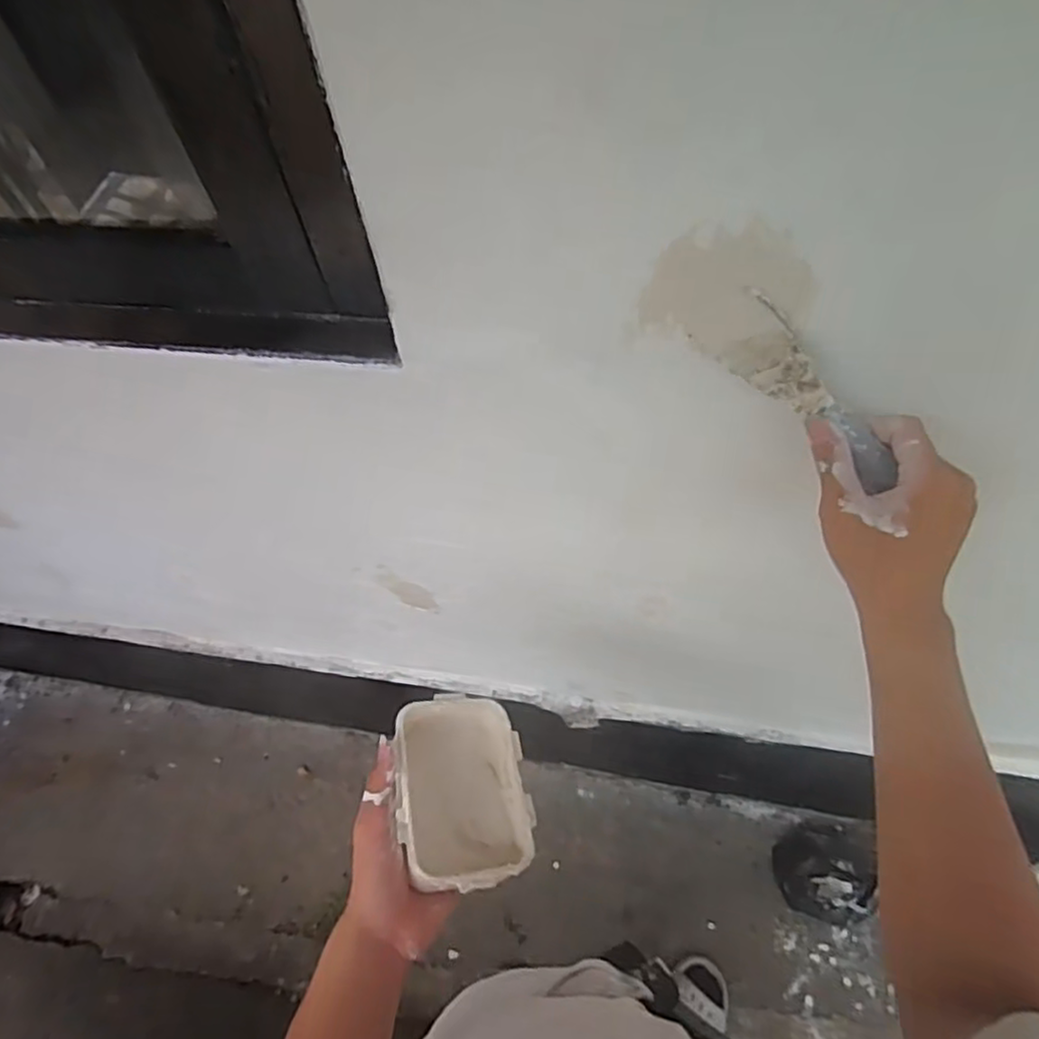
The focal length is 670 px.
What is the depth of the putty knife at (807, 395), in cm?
42.7
